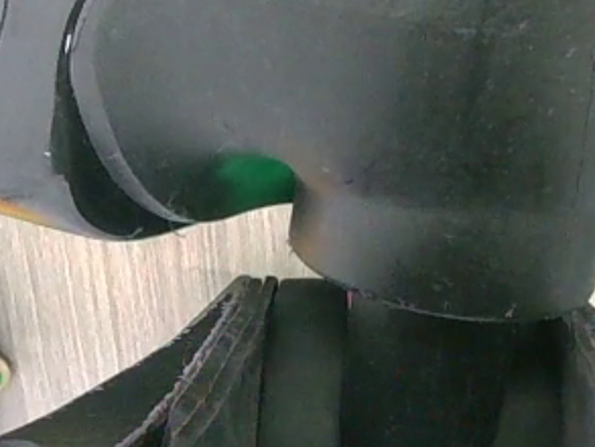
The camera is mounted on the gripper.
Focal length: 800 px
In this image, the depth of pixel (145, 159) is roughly 11 centimetres.
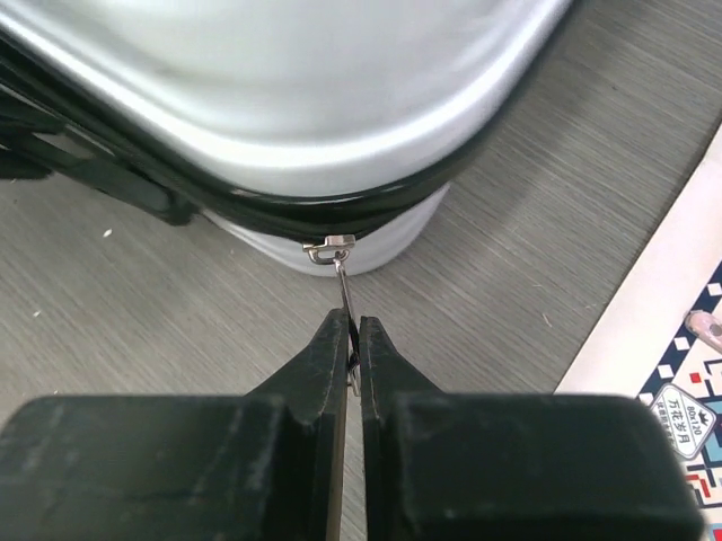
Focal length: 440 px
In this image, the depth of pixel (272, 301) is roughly 25 centimetres.
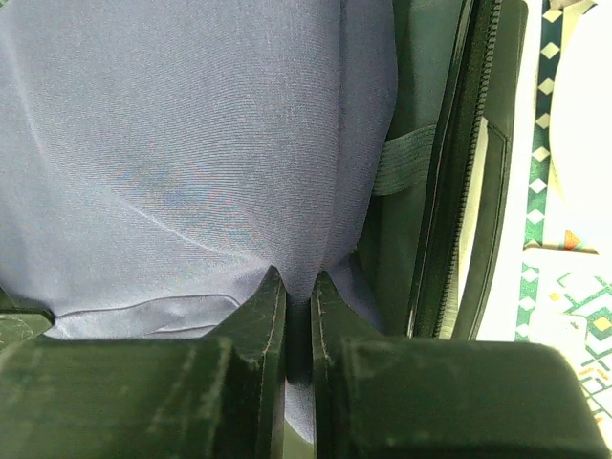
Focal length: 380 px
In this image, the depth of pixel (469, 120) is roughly 12 centimetres.
